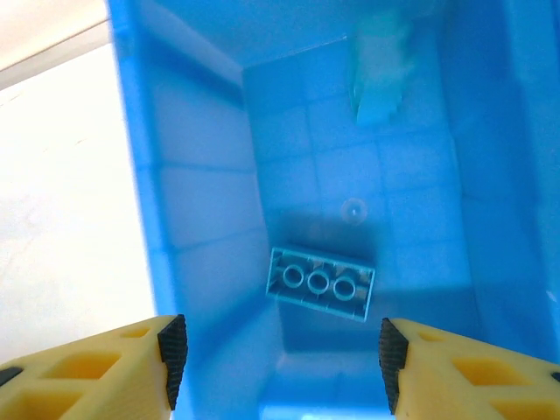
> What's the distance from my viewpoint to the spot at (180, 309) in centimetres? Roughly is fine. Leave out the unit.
14
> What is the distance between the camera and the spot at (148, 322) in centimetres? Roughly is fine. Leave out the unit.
8
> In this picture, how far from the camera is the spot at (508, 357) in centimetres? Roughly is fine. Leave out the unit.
7
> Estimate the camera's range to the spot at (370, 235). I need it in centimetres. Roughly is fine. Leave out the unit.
22
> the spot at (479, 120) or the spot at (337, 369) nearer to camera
spot at (479, 120)
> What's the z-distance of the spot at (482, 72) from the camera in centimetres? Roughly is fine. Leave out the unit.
13
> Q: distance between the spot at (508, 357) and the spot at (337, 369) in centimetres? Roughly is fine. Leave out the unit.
16
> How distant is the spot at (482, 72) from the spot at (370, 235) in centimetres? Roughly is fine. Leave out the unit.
12
